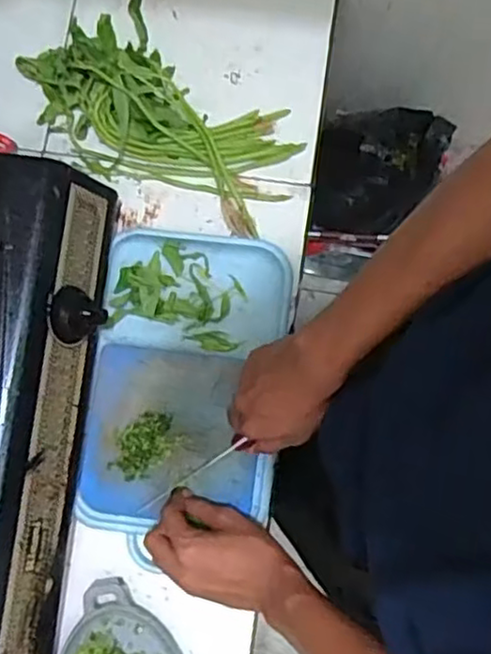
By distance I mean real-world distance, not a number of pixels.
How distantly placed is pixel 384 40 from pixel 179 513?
73.1cm

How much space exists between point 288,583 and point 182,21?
590 millimetres

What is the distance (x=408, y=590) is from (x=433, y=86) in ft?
2.823

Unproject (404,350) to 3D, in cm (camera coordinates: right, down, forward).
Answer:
(11.1, 1.6, 47.4)

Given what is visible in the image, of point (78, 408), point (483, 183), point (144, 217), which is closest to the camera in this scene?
point (483, 183)

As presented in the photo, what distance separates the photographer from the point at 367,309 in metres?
0.495

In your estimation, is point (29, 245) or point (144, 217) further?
point (144, 217)

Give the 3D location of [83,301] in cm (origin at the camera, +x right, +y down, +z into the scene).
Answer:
(-15.2, -2.4, 63.3)

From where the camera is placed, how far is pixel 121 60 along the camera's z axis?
695 millimetres

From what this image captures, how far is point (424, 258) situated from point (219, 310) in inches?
11.51

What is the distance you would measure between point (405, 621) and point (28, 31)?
70.1 cm

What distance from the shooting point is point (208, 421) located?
26.41 inches

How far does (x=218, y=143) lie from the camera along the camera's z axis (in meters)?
0.726

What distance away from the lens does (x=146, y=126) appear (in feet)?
2.344

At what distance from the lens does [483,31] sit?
0.925 m

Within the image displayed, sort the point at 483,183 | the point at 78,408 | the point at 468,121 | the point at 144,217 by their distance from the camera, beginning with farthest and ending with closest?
the point at 468,121
the point at 144,217
the point at 78,408
the point at 483,183

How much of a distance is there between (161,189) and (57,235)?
0.150 meters

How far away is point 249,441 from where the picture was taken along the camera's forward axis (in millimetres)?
622

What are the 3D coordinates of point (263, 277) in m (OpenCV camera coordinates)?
(0.019, -0.052, 0.710)

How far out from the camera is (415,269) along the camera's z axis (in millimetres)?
467

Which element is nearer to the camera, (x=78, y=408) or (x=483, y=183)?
(x=483, y=183)

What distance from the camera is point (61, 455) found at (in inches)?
24.84
